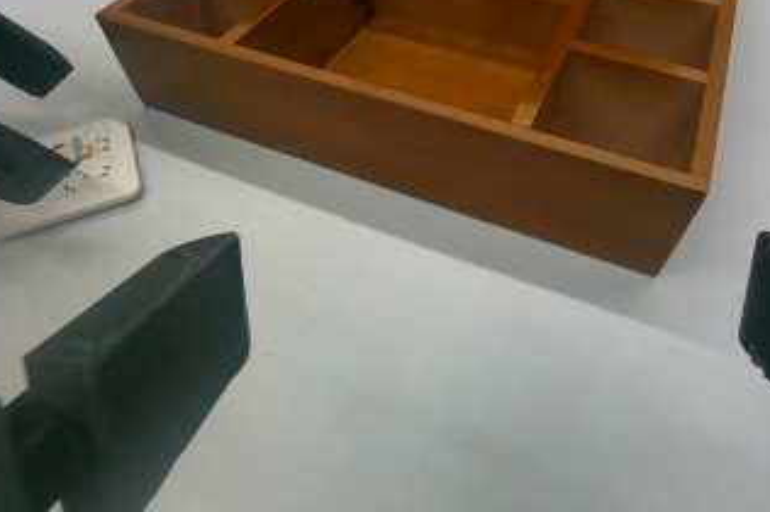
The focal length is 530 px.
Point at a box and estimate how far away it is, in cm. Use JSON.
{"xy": [476, 64], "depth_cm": 29.2}
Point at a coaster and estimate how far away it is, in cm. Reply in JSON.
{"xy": [101, 186], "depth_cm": 22.7}
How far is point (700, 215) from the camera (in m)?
0.229
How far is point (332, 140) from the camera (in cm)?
22.6
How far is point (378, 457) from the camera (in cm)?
16.4
